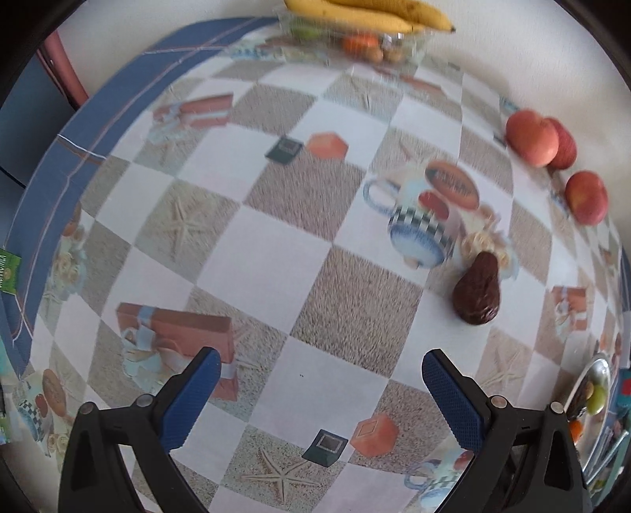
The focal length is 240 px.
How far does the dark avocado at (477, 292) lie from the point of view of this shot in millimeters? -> 130
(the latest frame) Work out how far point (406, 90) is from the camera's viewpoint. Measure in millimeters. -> 186
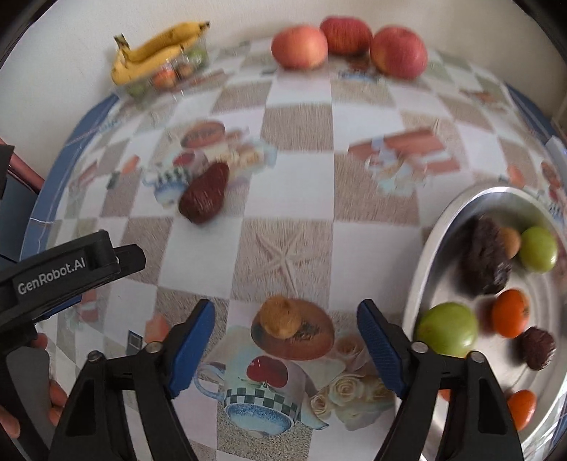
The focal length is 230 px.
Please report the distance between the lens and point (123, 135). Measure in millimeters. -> 255
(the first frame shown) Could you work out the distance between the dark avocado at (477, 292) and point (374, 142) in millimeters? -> 133
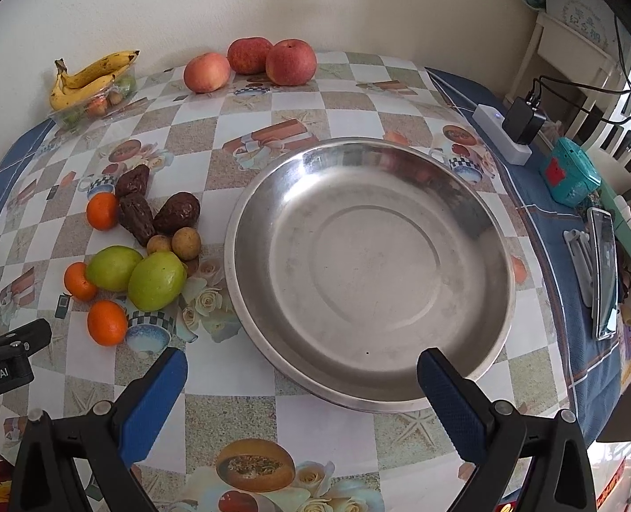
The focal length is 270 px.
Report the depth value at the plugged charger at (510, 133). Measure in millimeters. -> 297
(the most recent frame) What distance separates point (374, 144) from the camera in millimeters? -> 244
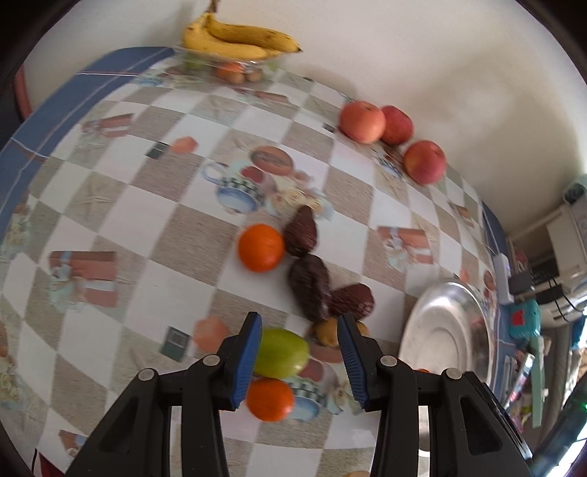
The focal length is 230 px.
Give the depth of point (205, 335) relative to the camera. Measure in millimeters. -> 161
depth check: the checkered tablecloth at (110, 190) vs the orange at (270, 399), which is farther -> checkered tablecloth
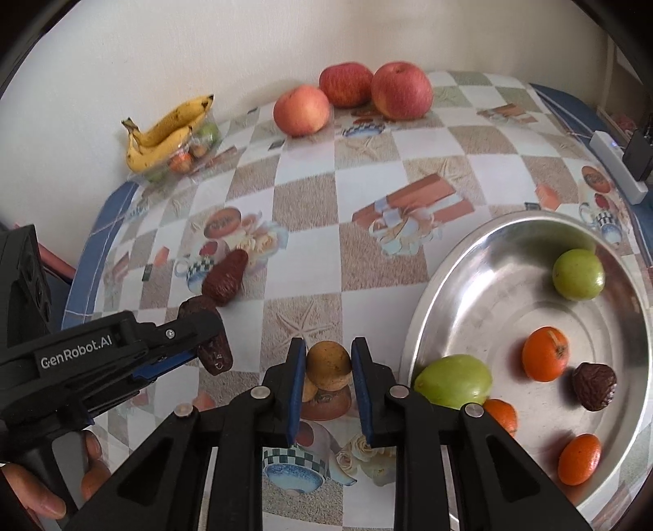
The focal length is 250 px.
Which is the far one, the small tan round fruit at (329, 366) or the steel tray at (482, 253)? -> steel tray
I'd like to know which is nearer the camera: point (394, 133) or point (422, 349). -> point (422, 349)
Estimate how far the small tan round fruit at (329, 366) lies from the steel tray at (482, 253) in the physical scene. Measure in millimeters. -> 121
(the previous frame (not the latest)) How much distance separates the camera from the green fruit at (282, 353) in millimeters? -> 146
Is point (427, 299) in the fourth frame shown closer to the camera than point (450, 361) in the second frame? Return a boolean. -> False
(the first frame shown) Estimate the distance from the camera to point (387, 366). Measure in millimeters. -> 135
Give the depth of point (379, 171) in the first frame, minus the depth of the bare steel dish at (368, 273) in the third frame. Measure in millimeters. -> -55
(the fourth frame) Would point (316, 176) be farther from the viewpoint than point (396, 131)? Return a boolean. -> False
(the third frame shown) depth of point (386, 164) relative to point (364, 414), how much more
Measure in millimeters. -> 91
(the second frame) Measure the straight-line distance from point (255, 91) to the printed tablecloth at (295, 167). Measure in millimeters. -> 128
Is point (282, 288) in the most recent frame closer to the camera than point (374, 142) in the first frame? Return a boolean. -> False
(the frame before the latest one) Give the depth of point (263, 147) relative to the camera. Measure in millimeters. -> 240
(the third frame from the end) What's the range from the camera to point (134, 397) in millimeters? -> 63
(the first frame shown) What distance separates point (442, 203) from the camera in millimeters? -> 159
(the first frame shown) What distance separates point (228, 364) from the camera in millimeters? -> 128
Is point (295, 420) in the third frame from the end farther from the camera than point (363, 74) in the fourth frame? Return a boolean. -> False
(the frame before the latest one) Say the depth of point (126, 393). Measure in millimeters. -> 48
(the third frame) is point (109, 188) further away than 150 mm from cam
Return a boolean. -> True
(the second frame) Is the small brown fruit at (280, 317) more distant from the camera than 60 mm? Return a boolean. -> True
